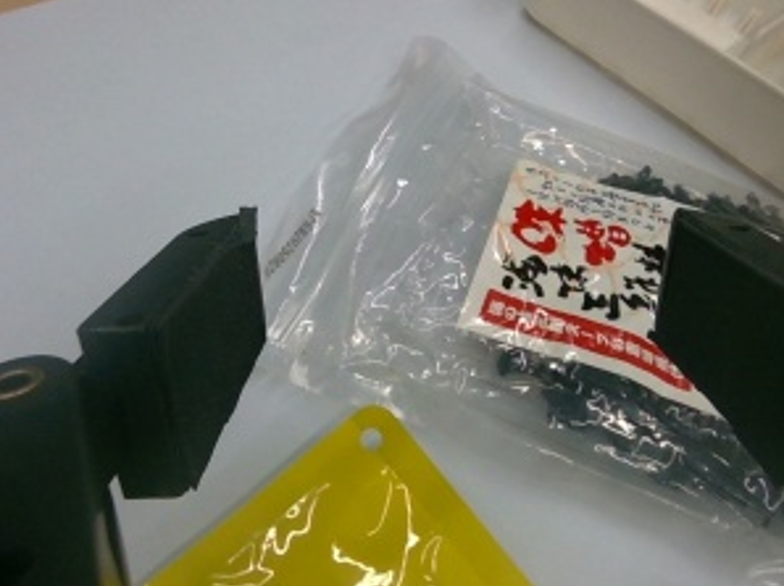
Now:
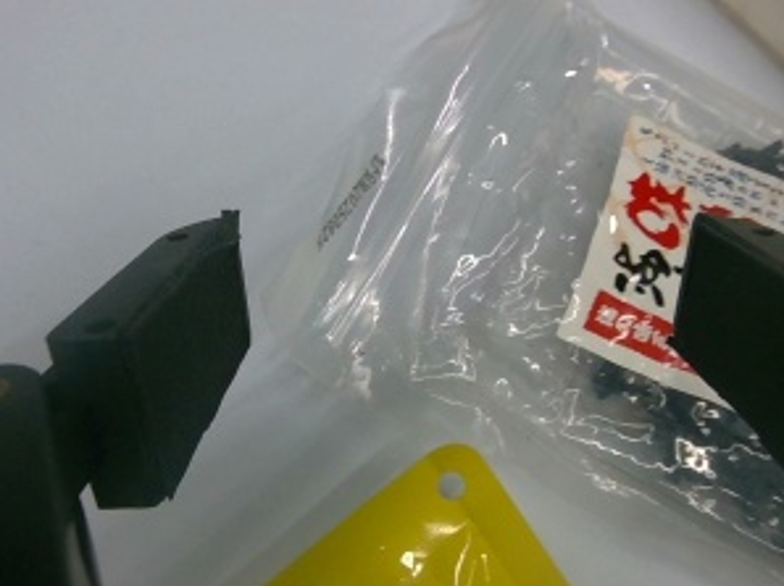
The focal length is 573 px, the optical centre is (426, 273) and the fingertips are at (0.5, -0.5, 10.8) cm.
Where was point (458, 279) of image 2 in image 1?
[376, 290]
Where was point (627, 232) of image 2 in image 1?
[511, 245]
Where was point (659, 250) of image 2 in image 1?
[537, 256]
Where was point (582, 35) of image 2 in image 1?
[477, 105]
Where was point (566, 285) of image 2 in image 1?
[463, 287]
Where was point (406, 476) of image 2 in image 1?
[332, 432]
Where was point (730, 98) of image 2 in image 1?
[607, 140]
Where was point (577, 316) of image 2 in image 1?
[471, 310]
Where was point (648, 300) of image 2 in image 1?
[530, 293]
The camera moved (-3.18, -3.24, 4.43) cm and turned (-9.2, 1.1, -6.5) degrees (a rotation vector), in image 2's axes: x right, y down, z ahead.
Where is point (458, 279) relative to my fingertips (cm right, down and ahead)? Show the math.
In image 1: (376, 290)
Lens distortion: small
Corrected for the turn = (376, 290) rotated by (9.2, -1.1, 6.5) degrees = (368, 191)
Parallax in x = 368 − 458 = -90 px
Pixels from centre = 368 − 426 = -58 px
Depth = (focal length × move right − pixels from centre × move ahead) / parallax = (573 × (-3.18) − (-58) × 4.43) / (-90) = (-1822.14 − (-256.94)) / (-90) = -1565.2 / (-90) = 17.4 cm
Right of the camera = (x − centre x) × depth / focal length = (458 − 426) × 17.4 / 573 = 1.0 cm
Down from the camera = (y − centre y) × depth / focal length = (279 − 273) × 17.4 / 573 = 0.2 cm
Offset = (right, down, depth) − fingertips = (1.0, 0.2, 17.4) − (0.5, -0.5, 10.8) = (0.5, 0.7, 6.6) cm
Between the fingers? no
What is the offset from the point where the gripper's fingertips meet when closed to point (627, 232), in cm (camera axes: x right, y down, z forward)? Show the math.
In image 1: (511, 245)
Lens distortion: small
Corrected for the turn = (511, 245) rotated by (9.2, -1.1, 6.5) degrees = (509, 161)
Parallax in x = 509 − 627 = -118 px
Pixels from centre = 509 − 426 = 83 px
Depth = (focal length × move right − pixels from centre × move ahead) / parallax = (573 × (-3.18) − 83 × 4.43) / (-118) = (-1822.14 − 367.69) / (-118) = -2189.83 / (-118) = 18.6 cm
Right of the camera = (x − centre x) × depth / focal length = (627 − 426) × 18.6 / 573 = 6.5 cm
Down from the camera = (y − centre y) × depth / focal length = (232 − 273) × 18.6 / 573 = -1.3 cm
Offset = (right, down, depth) − fingertips = (6.5, -1.3, 18.6) − (0.5, -0.5, 10.8) = (6.0, -0.8, 7.8) cm
Between the fingers? no
